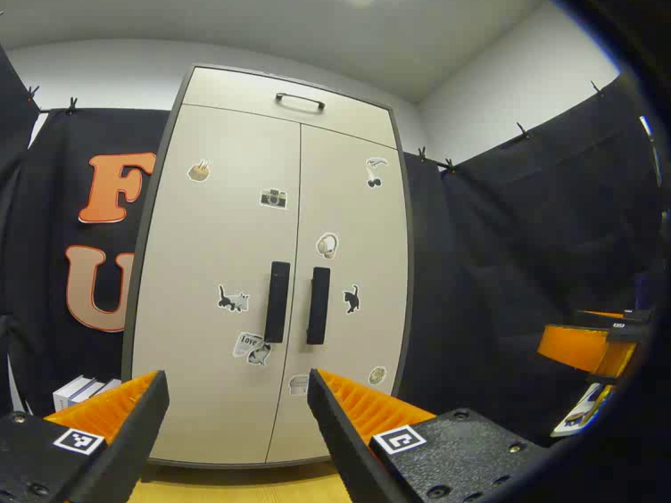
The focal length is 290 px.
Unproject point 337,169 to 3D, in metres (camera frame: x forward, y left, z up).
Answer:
(0.580, -0.012, 0.191)

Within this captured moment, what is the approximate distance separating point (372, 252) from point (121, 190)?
0.877 metres

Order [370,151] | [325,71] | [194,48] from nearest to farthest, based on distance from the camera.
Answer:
[370,151], [194,48], [325,71]

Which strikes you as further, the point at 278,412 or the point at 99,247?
the point at 99,247

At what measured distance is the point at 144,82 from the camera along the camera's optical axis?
1304 mm

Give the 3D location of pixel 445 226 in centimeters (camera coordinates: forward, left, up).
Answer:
(120.9, -50.0, 11.5)

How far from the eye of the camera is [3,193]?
1.470ft

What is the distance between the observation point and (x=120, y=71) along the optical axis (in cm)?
120.3

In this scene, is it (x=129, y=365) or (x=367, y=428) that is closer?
(x=367, y=428)

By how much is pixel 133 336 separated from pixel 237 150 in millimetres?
431

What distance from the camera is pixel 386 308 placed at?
0.568 meters

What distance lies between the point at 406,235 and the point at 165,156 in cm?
52.1

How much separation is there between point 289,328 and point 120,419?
413mm

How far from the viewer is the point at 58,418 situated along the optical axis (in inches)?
1.92

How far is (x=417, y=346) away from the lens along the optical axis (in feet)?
3.551

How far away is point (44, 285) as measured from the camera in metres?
0.602

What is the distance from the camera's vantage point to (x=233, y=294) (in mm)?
441
